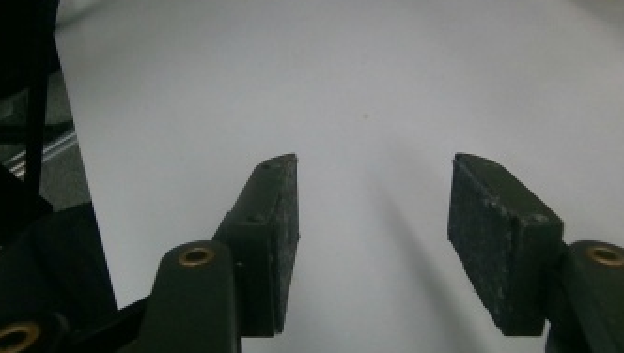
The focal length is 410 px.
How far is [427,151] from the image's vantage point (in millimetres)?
162

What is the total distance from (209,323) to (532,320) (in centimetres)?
5.5

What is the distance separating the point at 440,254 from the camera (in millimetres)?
143

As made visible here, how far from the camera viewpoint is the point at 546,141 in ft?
0.486

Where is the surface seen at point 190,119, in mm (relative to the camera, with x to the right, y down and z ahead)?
(-60, -29, 209)

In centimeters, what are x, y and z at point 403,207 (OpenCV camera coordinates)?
(3.5, 1.2, 15.5)

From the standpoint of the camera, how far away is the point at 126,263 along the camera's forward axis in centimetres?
18.4

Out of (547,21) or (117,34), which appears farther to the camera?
(117,34)

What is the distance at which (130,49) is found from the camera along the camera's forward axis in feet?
0.813

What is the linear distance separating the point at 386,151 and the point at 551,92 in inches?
2.76

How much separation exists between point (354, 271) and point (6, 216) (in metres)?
0.344

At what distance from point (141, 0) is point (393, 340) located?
0.251m

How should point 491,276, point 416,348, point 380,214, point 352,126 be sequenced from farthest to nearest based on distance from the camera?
point 352,126
point 380,214
point 416,348
point 491,276

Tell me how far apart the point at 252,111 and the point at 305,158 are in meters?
0.040

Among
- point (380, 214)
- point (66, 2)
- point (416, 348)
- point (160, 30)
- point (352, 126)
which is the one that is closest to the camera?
point (416, 348)

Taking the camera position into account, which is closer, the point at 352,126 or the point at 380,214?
the point at 380,214

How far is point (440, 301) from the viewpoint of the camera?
0.448ft

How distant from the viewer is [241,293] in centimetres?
7.3

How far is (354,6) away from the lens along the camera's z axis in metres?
0.208

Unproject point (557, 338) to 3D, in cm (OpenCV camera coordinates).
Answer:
(3.9, 2.6, 6.3)

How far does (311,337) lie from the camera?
0.146 m

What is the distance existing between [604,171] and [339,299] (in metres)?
0.105

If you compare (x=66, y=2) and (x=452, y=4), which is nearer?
(x=452, y=4)
